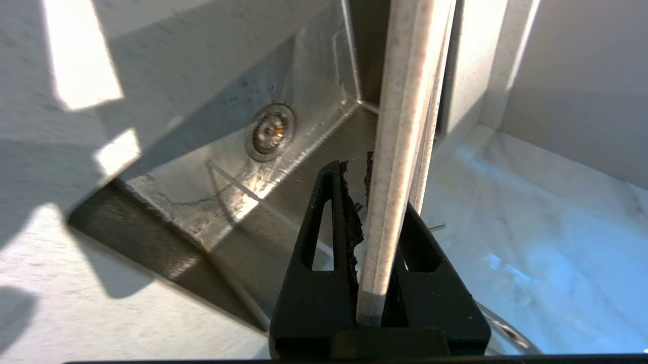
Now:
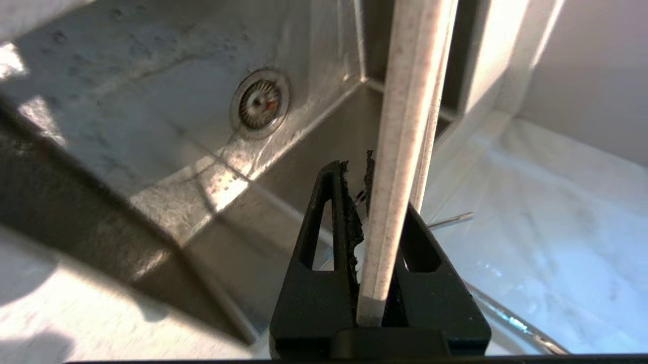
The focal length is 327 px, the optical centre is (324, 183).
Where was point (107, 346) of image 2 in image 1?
[169, 326]
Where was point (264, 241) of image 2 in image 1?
[275, 246]
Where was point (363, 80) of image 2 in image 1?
[360, 102]
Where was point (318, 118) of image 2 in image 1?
[320, 138]
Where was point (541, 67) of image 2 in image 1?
[516, 89]
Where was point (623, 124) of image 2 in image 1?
[589, 138]
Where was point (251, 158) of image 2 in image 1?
[263, 176]
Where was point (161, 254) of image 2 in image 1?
[192, 257]
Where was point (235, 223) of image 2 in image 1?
[251, 231]
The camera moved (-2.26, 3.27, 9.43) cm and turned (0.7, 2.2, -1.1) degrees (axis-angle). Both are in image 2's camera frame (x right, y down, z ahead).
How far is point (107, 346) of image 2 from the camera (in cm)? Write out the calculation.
Same point in image 1: (169, 326)
Lens distortion: small
Corrected for the turn = (169, 326) rotated by (-0.7, -2.2, 1.1) degrees = (150, 330)
Disparity in x = 150 - 107 = 43 px
Pixels from centre = 150 - 324 = -174 px
Depth = (focal length × move right - pixels from centre × move ahead) / disparity = (327 × (-2.26) - (-174) × 9.43) / 43 = (-739.02 - (-1640.82)) / 43 = 901.8 / 43 = 21.0 cm
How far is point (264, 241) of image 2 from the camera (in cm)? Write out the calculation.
Same point in image 1: (275, 246)
Lens distortion: small
Corrected for the turn = (275, 246) rotated by (-0.7, -2.2, 1.1) degrees = (261, 250)
Disparity in y = 250 - 241 = 9 px, too small to triangulate
Depth ≈ 50.7 cm
